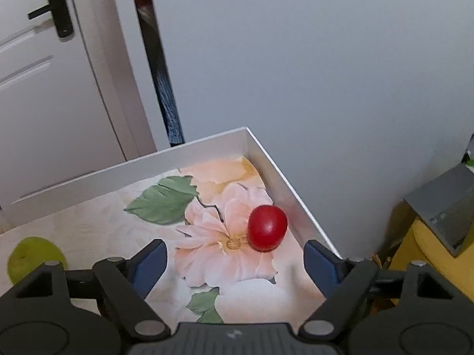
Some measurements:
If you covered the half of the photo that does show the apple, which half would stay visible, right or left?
Right
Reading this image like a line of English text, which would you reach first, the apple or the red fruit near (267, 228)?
The apple
